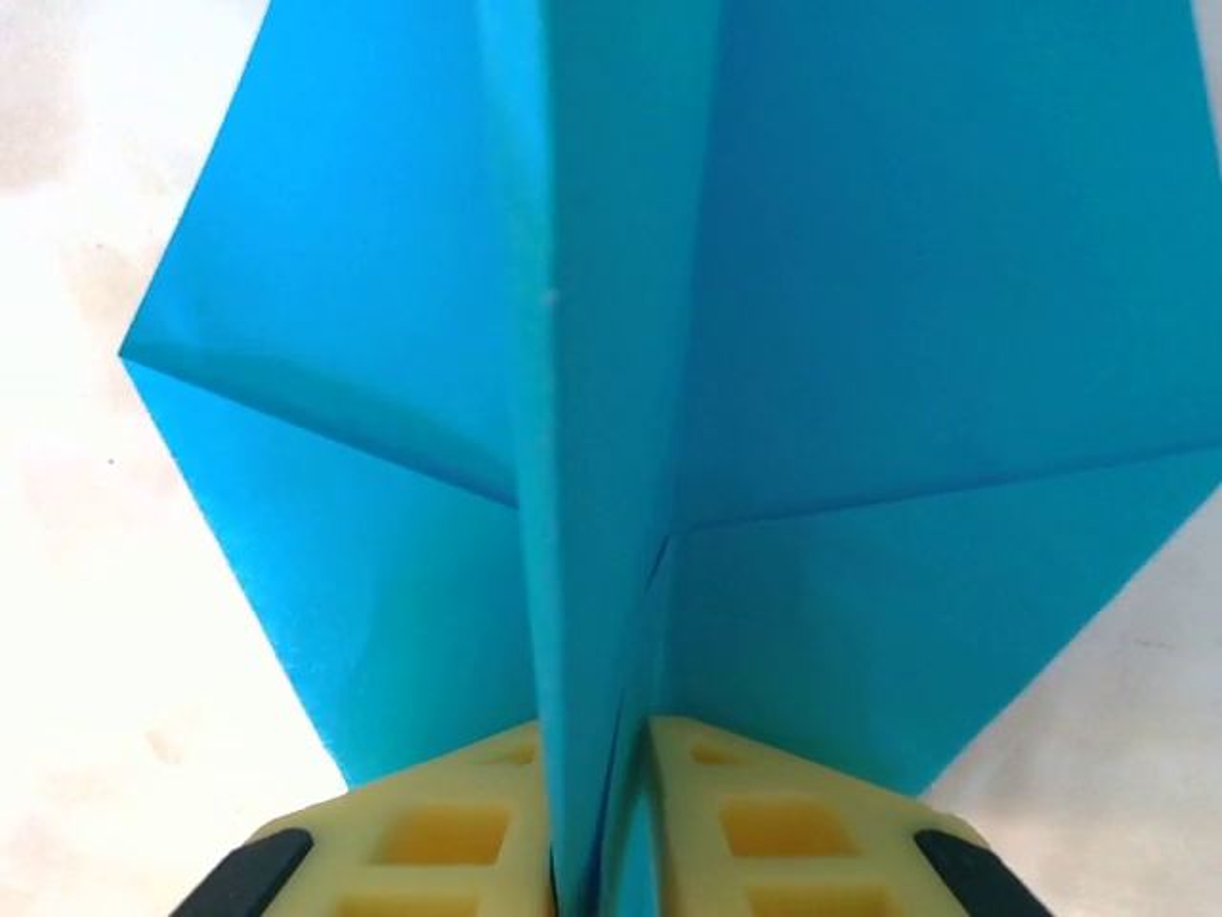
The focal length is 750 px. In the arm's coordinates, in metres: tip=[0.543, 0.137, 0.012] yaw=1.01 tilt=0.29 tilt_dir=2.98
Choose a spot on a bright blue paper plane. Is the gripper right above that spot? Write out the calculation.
Bright blue paper plane: at (896, 289)
Going straight down, the gripper lands at: (618, 742)
Offset right in the picture ~ 0.030 m
Offset up in the picture ~ 0.056 m
Picture right, in the arm's axes = (cos(yaw), sin(yaw)) = (cos(1.01), sin(1.01)) = (0.532, 0.847)
Picture up, in the arm's axes = (-sin(yaw), cos(yaw)) = (-0.847, 0.532)
Move = offset right * picture right + offset up * picture up = 0.030 * (0.532, 0.847) + 0.056 * (-0.847, 0.532) = (-0.031, 0.055) m
New position = tip + move = (0.543, 0.137) + (-0.031, 0.055) = (0.512, 0.192) m
Distance to move = sqrt((-0.031)**2 + 0.055**2) = 0.063 m
Lined up (within 0.02 m)? 0.063 >= 0.02, so no
